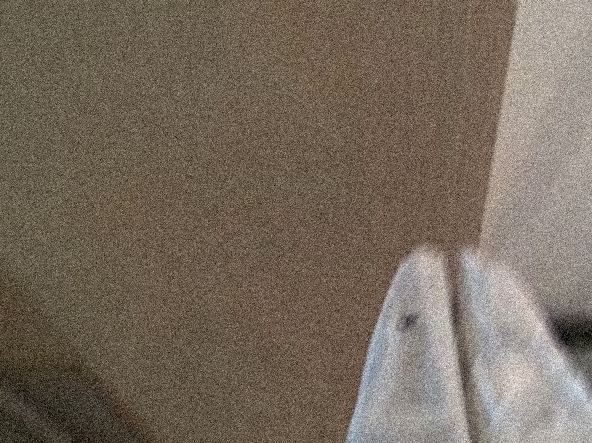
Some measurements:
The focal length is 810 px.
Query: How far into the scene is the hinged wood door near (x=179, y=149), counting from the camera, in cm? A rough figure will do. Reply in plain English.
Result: Maybe 29 cm.
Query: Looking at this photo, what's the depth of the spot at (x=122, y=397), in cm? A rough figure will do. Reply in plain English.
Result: Around 48 cm.
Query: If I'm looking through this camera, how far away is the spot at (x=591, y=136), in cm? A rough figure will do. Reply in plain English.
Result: Around 52 cm.
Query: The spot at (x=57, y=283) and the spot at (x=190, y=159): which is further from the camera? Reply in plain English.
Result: The spot at (x=57, y=283) lies farther out.
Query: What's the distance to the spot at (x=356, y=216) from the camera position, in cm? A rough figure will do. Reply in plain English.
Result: 32 cm, roughly.
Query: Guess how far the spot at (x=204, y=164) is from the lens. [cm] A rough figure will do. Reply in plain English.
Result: Somewhere near 29 cm.
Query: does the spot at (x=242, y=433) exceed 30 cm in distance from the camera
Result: Yep
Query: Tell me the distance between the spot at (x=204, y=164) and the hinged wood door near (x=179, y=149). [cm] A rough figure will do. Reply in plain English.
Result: About 1 cm, straight-line.
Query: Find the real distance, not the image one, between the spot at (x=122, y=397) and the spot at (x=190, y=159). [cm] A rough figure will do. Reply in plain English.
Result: Roughly 23 cm.
